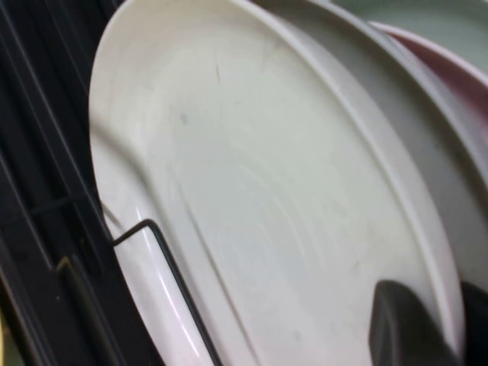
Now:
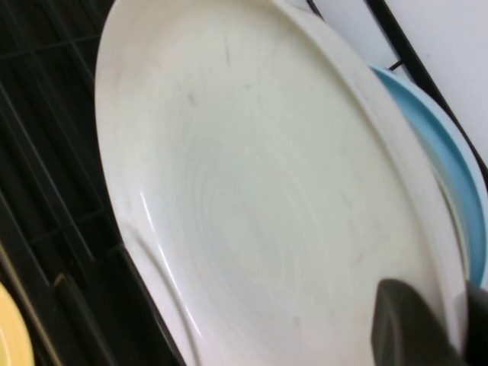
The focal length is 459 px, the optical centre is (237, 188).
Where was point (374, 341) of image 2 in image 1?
on the gripper
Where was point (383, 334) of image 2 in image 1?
on the gripper
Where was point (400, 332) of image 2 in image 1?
on the gripper
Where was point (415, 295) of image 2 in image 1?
on the gripper
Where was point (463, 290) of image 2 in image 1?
on the gripper
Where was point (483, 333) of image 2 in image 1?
on the gripper
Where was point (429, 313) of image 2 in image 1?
on the gripper
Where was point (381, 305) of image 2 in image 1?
on the gripper
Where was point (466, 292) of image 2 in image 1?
on the gripper
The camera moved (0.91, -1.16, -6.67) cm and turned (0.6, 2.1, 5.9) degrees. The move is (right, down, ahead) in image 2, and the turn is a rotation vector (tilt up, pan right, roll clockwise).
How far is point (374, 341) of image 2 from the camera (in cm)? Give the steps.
Match in image 1: it moves with the camera, so can't triangulate
Depth ≈ 11.8 cm
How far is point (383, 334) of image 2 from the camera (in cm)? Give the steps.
Match in image 1: it moves with the camera, so can't triangulate
Depth ≈ 10.5 cm
